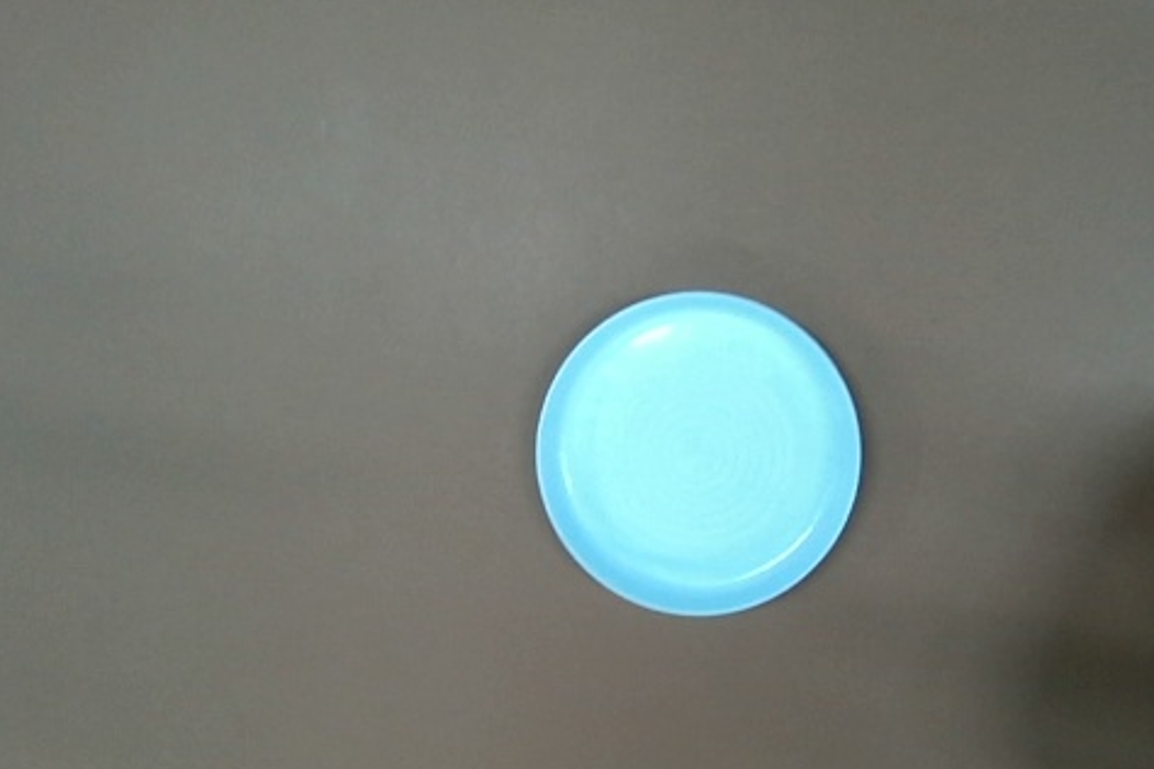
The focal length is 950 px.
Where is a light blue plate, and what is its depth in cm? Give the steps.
Position in the image: (697, 422)
Edge pixels: (584, 340), (812, 567)
Size in the image = √((812 - 584)² + (567 - 340)²) = 322 px
True size ≈ 18.4 cm
Depth = focal length × true size / size in the image = 950 × 18.4 / 322 = 54.3 cm
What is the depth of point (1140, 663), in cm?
55.2
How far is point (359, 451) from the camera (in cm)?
58.2
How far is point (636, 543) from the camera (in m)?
0.57
